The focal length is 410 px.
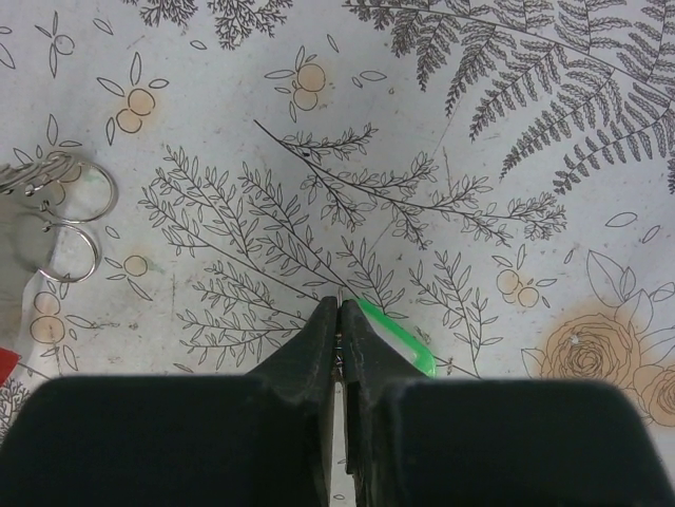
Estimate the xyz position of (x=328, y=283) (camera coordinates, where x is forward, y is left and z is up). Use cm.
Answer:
(15.5, 0.5, -0.9)

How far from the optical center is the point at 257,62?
0.473 feet

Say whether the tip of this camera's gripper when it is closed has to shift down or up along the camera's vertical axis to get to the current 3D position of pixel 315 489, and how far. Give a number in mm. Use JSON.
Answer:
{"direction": "down", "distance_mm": 22}

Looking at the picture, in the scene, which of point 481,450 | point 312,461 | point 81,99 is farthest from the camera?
point 81,99

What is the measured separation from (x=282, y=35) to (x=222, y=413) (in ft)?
0.470

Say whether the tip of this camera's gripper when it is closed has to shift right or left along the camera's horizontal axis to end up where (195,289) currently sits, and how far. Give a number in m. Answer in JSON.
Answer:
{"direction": "left", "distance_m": 0.053}

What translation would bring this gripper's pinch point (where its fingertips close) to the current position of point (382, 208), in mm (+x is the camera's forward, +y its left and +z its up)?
(3, -16, 37)

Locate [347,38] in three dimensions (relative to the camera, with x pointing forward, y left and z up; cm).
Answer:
(14.4, -0.2, 7.7)

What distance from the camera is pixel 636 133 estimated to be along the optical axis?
15.2cm

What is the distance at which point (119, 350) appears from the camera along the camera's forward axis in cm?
15.5

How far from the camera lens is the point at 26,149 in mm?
145

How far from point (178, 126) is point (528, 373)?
162mm

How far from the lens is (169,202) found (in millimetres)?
149

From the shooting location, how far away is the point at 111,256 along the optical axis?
0.150 metres

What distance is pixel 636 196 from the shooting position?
155 mm

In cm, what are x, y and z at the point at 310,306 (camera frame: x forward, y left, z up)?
(15.6, 1.1, -1.8)

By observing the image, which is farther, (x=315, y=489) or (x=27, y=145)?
(x=27, y=145)

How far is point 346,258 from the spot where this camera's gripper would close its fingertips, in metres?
0.019

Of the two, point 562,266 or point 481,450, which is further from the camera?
point 562,266

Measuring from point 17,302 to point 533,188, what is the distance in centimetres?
19.6

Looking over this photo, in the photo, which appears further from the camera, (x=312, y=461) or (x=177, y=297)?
(x=177, y=297)

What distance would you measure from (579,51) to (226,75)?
0.418ft

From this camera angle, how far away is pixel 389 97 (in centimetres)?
14.7

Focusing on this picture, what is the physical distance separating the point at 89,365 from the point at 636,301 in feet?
0.699

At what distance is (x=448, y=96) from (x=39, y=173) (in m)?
0.147

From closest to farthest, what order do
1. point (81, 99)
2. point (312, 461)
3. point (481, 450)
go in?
point (481, 450) → point (312, 461) → point (81, 99)

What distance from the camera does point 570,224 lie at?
0.156 metres
